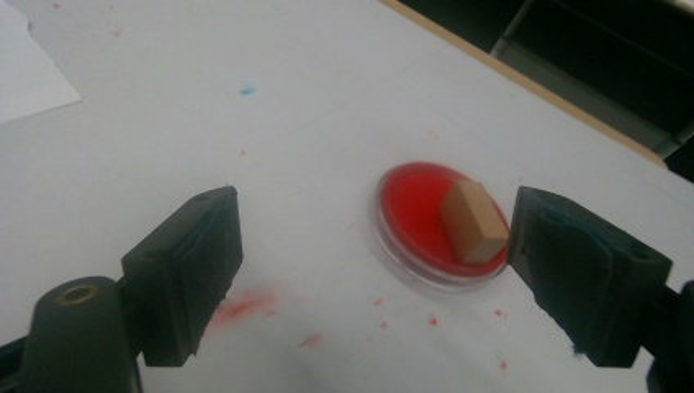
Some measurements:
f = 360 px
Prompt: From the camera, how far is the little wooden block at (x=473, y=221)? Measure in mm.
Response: 161 mm from the camera.

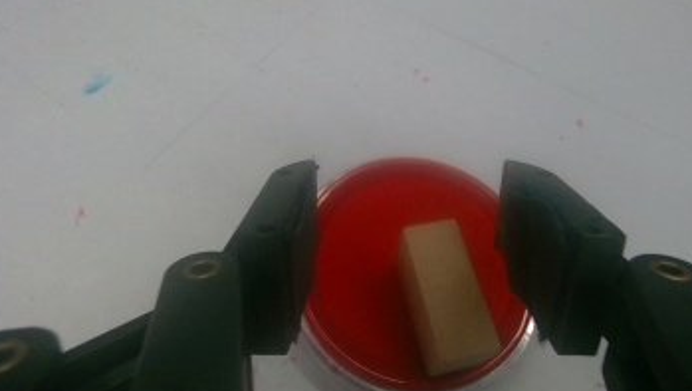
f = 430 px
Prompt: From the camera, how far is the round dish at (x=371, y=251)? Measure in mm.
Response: 135 mm from the camera.

